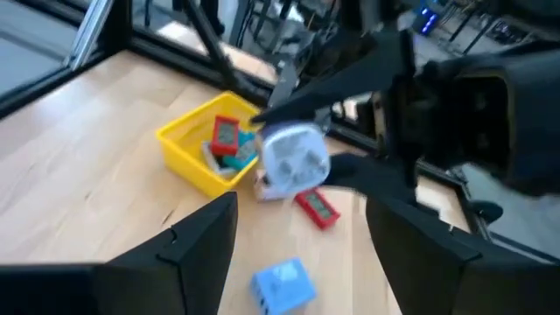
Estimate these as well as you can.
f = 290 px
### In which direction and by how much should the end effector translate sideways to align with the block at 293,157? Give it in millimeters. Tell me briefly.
Around 4 mm left.

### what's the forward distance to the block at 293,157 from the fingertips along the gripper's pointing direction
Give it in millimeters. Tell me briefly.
Roughly 30 mm ahead of the tips.

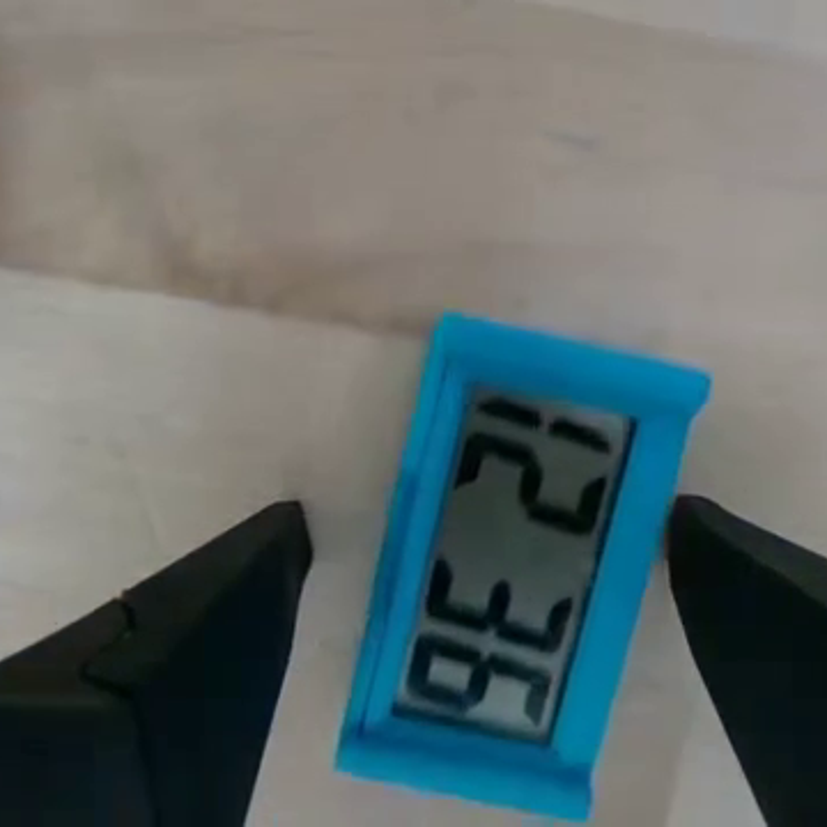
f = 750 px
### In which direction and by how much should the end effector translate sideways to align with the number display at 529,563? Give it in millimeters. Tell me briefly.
Around 3 mm right.

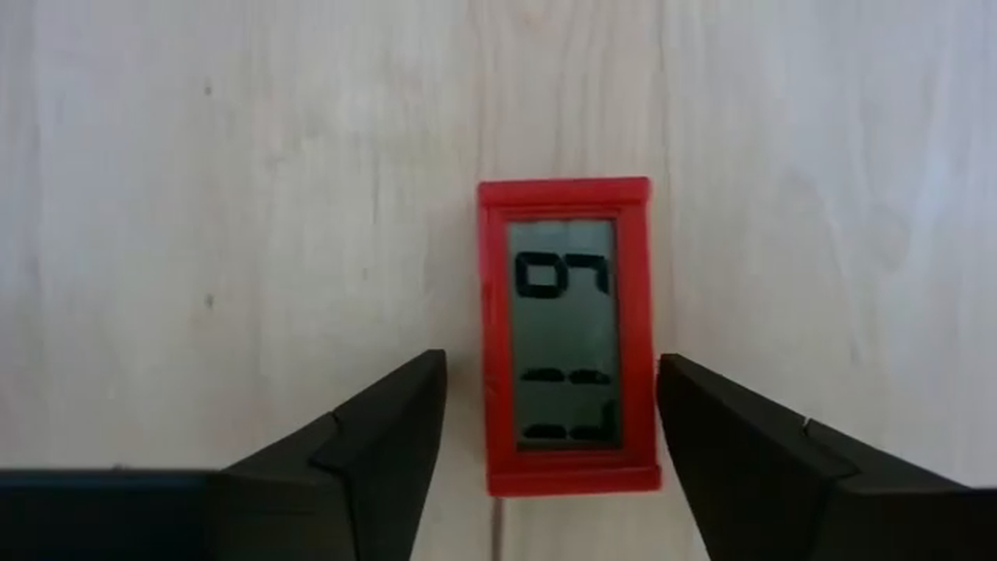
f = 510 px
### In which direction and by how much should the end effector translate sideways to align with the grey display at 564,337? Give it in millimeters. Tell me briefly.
Around 2 mm right.

